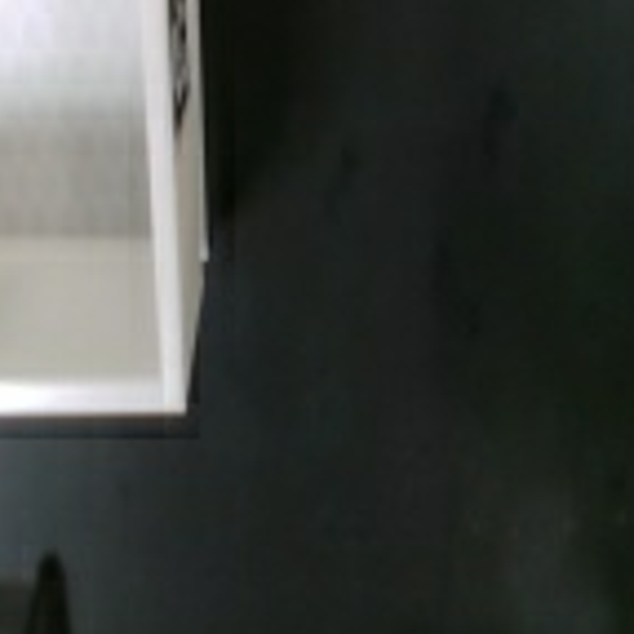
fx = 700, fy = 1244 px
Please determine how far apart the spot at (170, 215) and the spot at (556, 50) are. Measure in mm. Close to 99mm.
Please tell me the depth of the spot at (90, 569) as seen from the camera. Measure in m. That's 0.215m.
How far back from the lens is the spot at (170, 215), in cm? Looks like 14.0cm.
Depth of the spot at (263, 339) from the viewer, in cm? 19.4cm, roughly.
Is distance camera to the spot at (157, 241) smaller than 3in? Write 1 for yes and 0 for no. 0
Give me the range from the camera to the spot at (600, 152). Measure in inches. It's roughly 7.1in from the lens.
